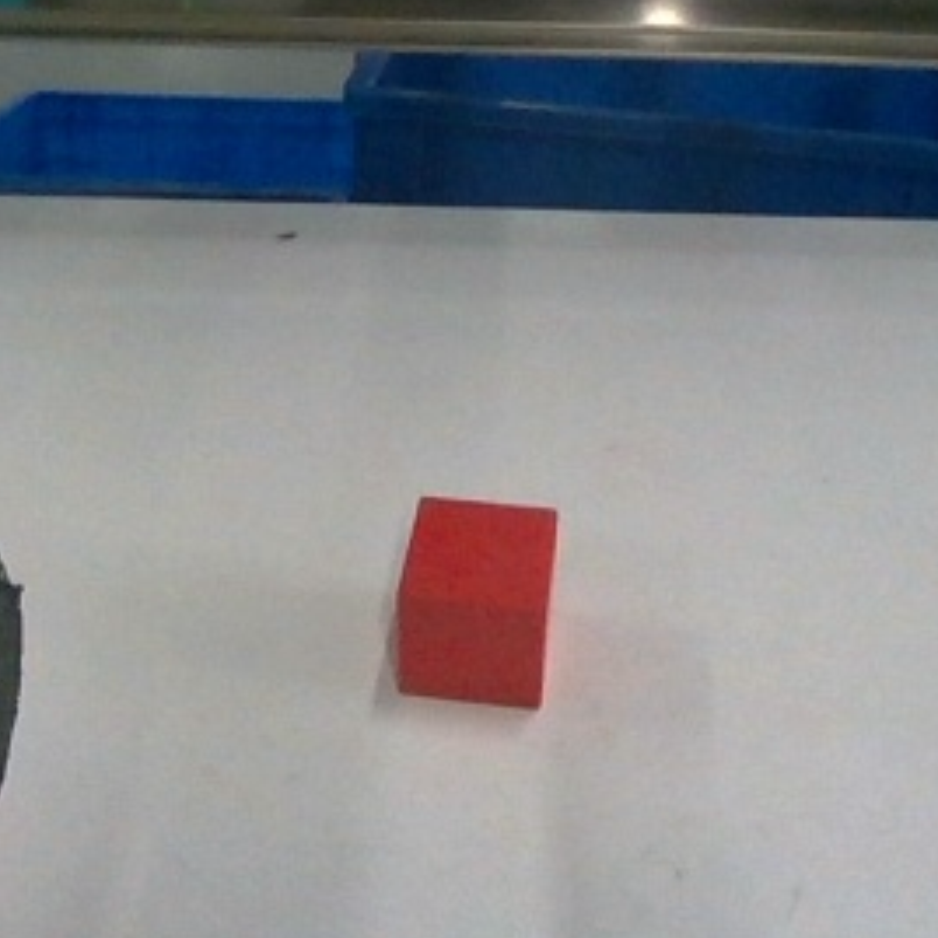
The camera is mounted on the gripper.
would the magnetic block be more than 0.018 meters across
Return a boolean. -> true
